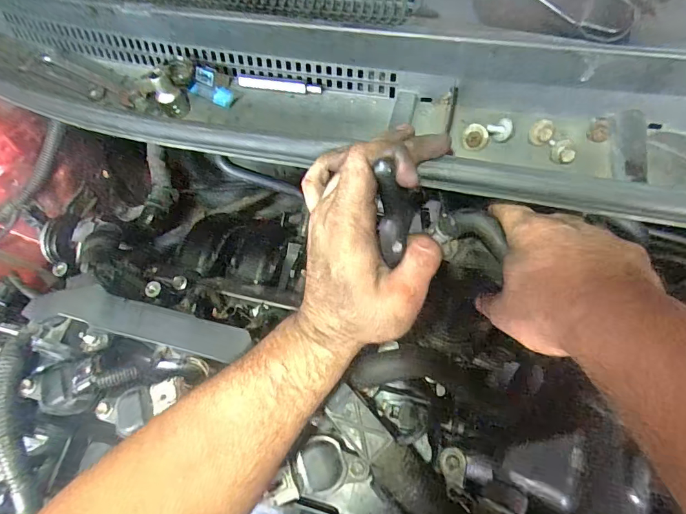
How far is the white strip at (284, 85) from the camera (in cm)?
35.6
